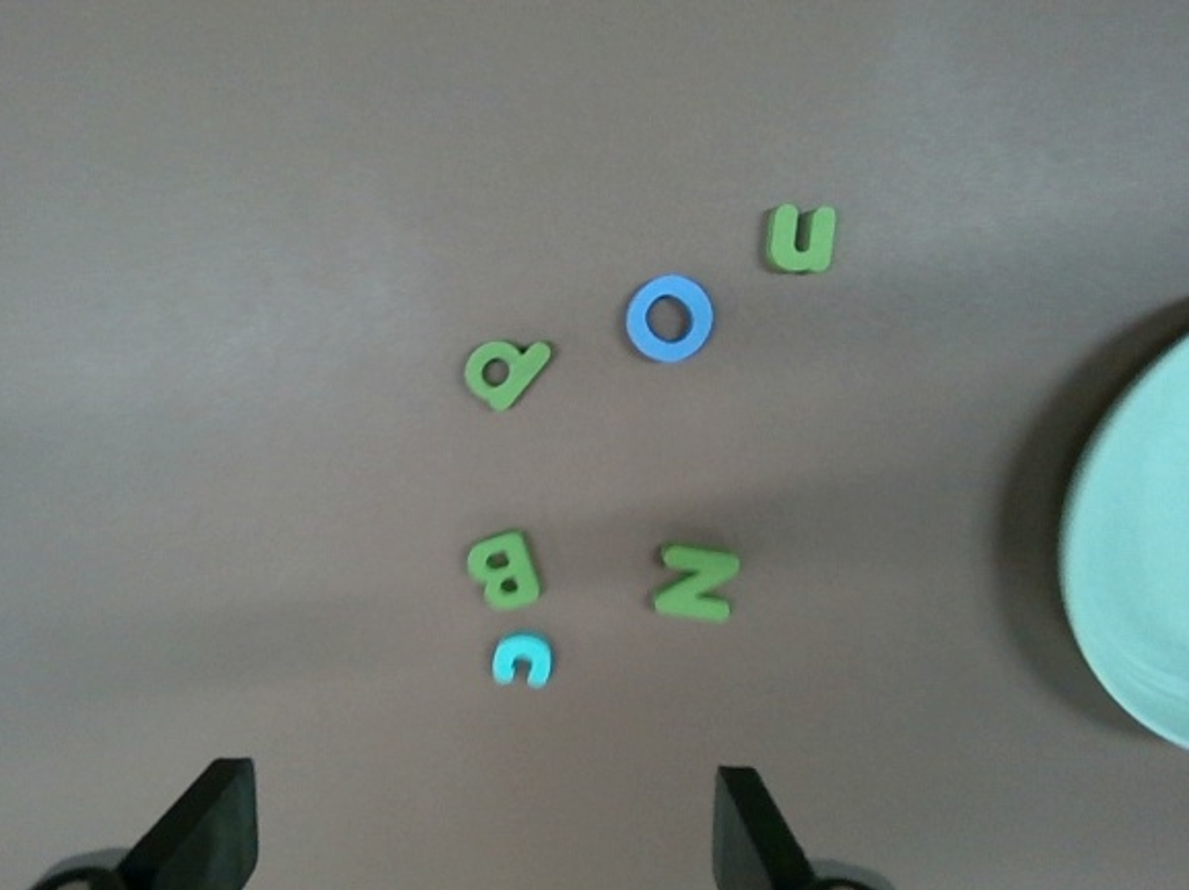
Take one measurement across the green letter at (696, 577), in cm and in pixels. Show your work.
True span ~ 3.0 cm
Endpoints: (690, 616), (701, 549)
Span in the image = sqrt((701 - 690)**2 + (616 - 549)**2) = 68 px
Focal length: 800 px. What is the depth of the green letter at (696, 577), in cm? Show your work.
Depth = focal length * true span / span in the image = 800 * 3.0 / 68 = 35.3 cm
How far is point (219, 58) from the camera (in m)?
0.30
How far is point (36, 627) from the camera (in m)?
0.35
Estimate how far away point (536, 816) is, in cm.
36.6
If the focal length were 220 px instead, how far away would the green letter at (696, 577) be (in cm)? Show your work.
Depth = focal length * true span / span in the image = 220 * 3.0 / 68 = 9.7 cm
